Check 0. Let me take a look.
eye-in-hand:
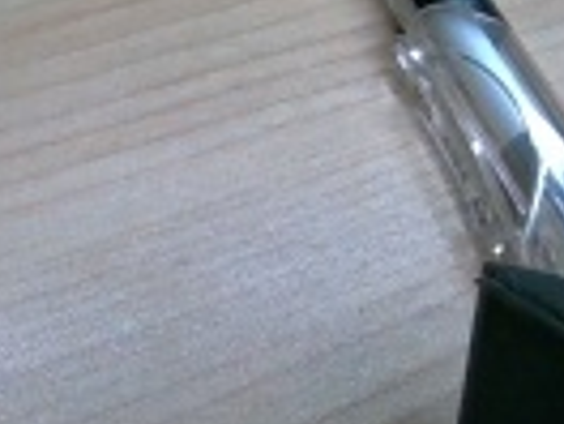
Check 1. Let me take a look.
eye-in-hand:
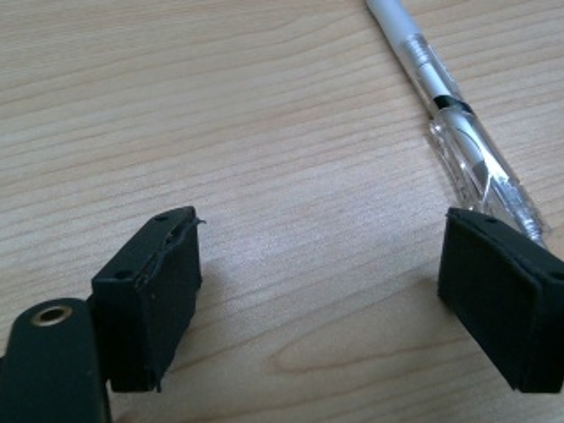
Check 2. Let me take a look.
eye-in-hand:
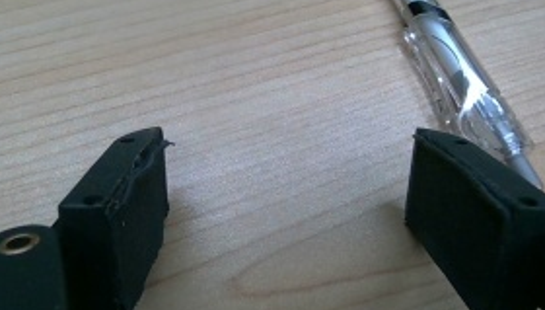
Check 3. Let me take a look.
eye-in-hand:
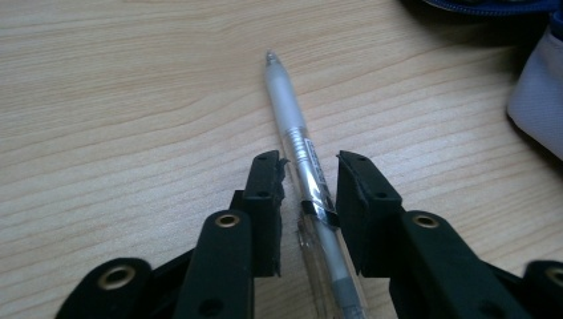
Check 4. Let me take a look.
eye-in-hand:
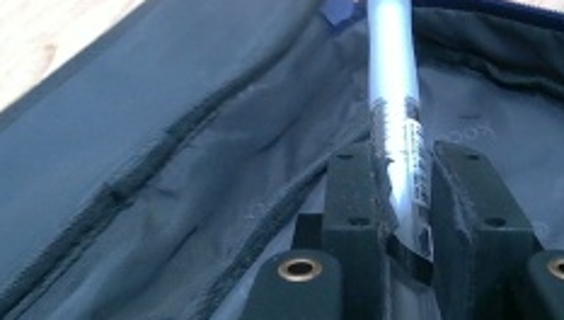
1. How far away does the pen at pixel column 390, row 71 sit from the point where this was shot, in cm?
12.7 cm
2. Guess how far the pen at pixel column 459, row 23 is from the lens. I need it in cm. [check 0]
14.0 cm
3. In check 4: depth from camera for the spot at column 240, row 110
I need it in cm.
16.7 cm
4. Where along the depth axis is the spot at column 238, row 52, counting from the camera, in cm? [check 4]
17.3 cm
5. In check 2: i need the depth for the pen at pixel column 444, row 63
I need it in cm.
12.8 cm
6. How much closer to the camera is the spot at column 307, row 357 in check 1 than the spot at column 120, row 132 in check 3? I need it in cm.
3.0 cm
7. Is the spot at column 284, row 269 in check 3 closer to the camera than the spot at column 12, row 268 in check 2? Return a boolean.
false
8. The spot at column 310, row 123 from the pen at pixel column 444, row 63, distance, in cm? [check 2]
4.5 cm
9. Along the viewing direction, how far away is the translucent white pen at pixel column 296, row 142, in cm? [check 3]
10.3 cm
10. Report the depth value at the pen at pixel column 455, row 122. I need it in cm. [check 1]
12.8 cm
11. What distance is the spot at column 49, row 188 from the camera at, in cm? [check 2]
11.0 cm
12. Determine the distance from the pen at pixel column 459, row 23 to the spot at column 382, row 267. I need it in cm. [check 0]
3.8 cm
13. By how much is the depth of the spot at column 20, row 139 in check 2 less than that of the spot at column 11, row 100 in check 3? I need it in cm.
2.2 cm
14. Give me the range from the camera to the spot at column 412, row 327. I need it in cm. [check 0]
12.1 cm
